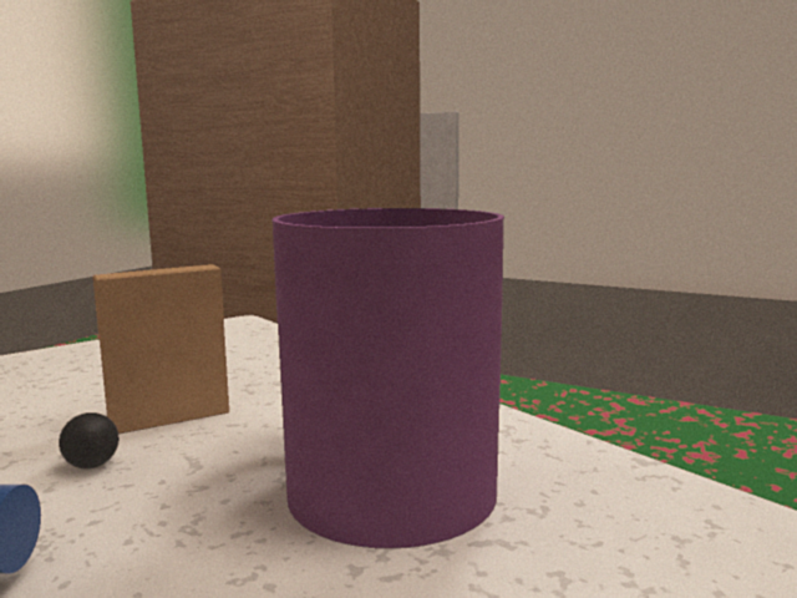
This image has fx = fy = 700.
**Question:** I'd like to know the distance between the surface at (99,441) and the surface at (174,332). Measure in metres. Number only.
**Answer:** 0.078

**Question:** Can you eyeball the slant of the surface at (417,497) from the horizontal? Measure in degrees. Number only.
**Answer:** 90

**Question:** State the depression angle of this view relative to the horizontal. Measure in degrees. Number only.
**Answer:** 12

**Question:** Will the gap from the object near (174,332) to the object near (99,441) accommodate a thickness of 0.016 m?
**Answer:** Yes.

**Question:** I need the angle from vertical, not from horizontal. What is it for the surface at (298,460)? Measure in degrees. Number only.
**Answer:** 1

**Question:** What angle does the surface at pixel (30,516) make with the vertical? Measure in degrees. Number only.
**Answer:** 0

